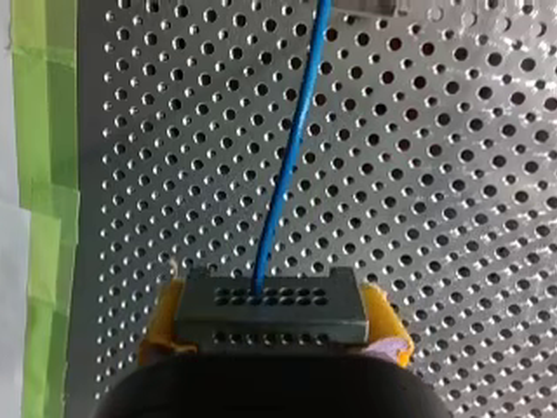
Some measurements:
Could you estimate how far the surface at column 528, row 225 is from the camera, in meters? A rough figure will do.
0.35 m
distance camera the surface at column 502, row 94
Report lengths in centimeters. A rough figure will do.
33 cm
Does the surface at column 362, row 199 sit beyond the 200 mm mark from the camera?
yes
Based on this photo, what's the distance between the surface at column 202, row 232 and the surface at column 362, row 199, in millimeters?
124 mm
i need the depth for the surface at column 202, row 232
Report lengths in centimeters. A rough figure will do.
40 cm
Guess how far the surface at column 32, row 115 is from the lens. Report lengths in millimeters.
392 mm
